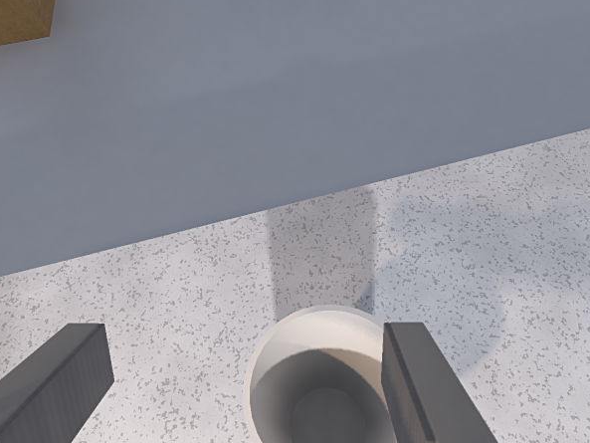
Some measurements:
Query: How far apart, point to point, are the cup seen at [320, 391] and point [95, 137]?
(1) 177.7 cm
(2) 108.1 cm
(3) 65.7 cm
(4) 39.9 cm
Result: 1
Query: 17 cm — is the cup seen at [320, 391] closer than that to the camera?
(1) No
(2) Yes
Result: 1
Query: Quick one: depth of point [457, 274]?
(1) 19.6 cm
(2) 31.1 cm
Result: 2
